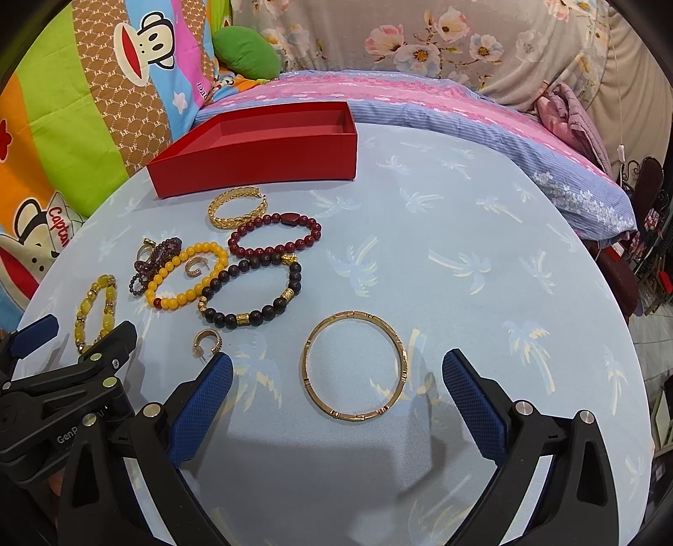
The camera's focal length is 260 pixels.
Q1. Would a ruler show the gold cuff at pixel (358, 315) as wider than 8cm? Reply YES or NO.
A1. NO

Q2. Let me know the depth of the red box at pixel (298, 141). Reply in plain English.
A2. The range from the camera to the red box at pixel (298, 141) is 21.9cm.

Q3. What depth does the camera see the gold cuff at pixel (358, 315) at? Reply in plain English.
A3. The camera depth at the gold cuff at pixel (358, 315) is 15.0cm.

